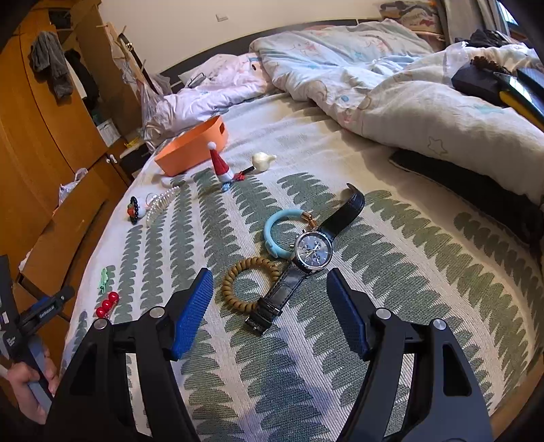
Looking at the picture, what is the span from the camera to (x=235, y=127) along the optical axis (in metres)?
0.607

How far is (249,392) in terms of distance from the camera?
0.412 ft

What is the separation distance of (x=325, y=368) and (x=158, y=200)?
0.405m

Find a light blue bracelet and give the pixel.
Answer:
[277, 235]

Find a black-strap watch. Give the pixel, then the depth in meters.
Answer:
[311,253], 0.189 meters

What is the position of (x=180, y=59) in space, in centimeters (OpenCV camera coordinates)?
(-71.5, -128.4, 123.2)

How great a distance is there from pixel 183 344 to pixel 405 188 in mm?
279

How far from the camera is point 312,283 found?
178 mm

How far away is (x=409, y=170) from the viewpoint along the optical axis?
253 millimetres

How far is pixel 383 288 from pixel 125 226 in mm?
486

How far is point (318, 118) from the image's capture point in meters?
0.449

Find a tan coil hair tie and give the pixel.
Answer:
[250,284]

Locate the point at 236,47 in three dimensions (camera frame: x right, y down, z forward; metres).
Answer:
(-0.248, -1.322, 1.222)

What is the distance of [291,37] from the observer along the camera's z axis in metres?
0.847

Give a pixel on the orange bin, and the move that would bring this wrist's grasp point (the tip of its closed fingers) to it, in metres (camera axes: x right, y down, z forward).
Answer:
[192, 151], offset (-0.181, -0.194, 0.328)

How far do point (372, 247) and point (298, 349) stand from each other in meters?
0.112

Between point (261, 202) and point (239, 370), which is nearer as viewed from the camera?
point (239, 370)

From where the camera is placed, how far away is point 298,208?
23.6 cm

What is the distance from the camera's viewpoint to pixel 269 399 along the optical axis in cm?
11.9

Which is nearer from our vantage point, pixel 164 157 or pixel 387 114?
pixel 387 114

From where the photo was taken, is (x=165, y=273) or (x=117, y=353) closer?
(x=117, y=353)
